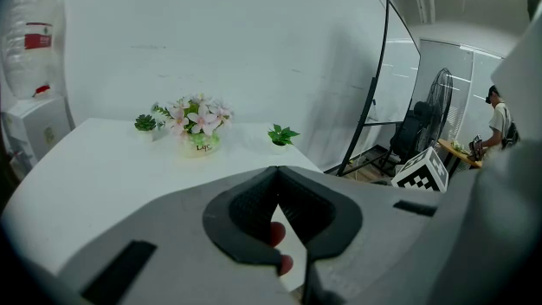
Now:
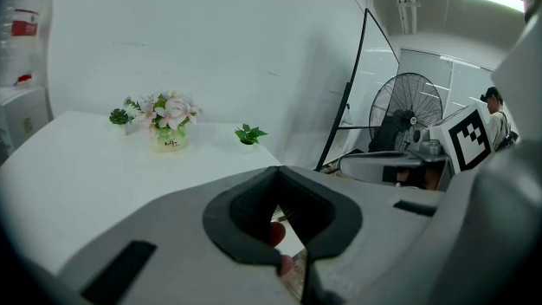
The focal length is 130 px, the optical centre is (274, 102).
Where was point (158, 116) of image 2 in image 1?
[190, 122]
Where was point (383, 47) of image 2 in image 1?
[402, 37]
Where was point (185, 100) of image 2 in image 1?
[217, 103]
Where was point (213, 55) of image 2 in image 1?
[237, 54]
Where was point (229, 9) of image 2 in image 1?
[251, 7]
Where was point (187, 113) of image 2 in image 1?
[221, 117]
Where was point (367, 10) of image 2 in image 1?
[388, 2]
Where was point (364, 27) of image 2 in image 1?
[387, 19]
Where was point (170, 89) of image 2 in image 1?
[199, 92]
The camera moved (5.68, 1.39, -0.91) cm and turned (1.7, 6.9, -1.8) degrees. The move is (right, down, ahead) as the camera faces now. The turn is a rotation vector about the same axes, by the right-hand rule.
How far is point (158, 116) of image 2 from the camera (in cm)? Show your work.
Same point in image 1: (190, 122)
Lens distortion: too large to triangulate
Depth ≈ 27.0 cm
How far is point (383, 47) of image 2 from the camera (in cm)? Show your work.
Same point in image 1: (402, 37)
Lens distortion: too large to triangulate
Depth ≈ 99.3 cm
